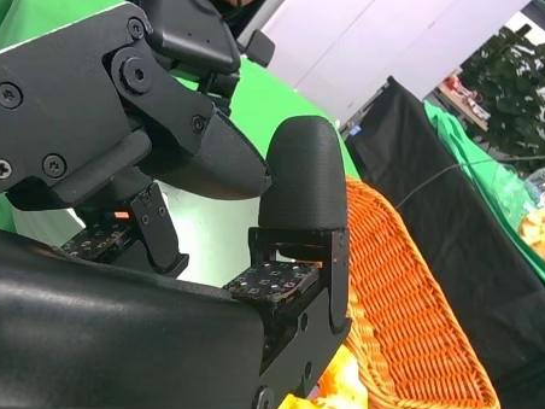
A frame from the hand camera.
1. Tell me: point (481,128) or point (347,80), which is nearer the camera?
a) point (481,128)
b) point (347,80)
b
2. camera distance: point (505,398) less than point (467,100)?
a) Yes
b) No
a
3. What's the distance to point (476,192) from the camera position?
a) 1.0 meters
b) 1.7 meters
a
4. Distance of point (538,72) from the lens?
a) 2.7 meters
b) 4.0 meters
c) 8.4 meters
d) 5.8 meters
b
5. Straight-line distance, point (481,128) to point (467,74)?
a) 0.7 meters
b) 0.3 meters
c) 3.1 meters
d) 1.4 meters
d
6. Distance, point (505,398) to point (467,100)?
a) 1.2 meters
b) 2.6 meters
c) 5.4 meters
d) 0.6 meters
b
